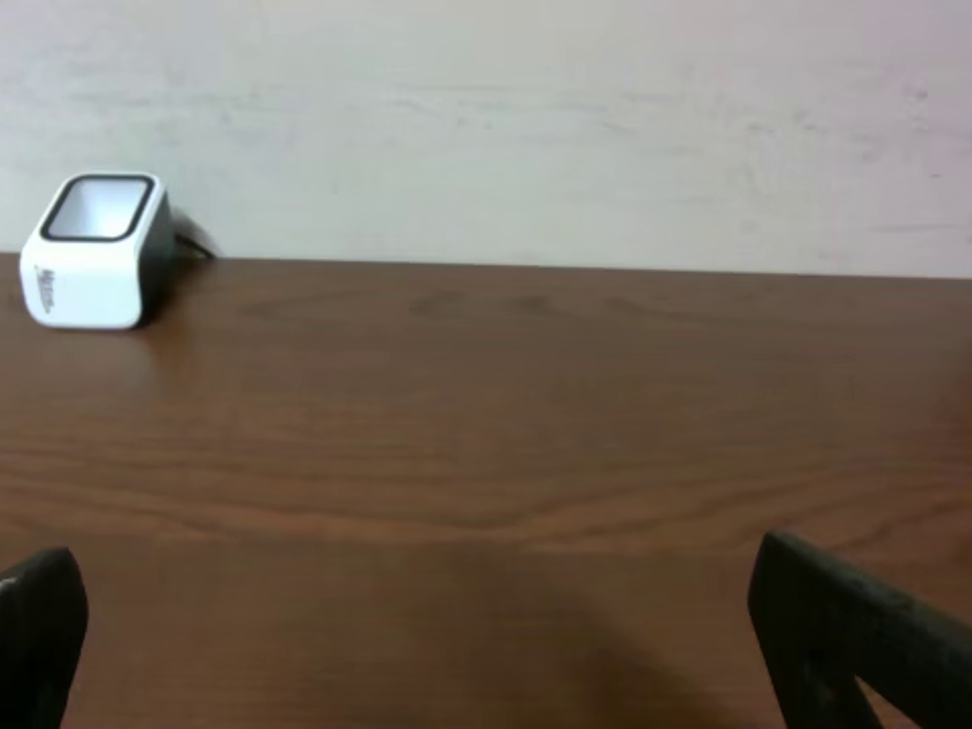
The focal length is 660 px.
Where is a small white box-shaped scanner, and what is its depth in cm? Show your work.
Pixel: (100, 244)
Endpoints: (25, 247), (171, 253)
Size in the image = √((171 − 25)² + (253 − 247)²) = 146 px
Physical size ≈ 10.4 cm
Depth = focal length × physical size ÷ size in the image = 660 × 10.4 ÷ 146 = 47.0 cm
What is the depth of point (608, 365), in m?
0.46
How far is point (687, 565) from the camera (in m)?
0.31
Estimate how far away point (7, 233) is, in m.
0.61
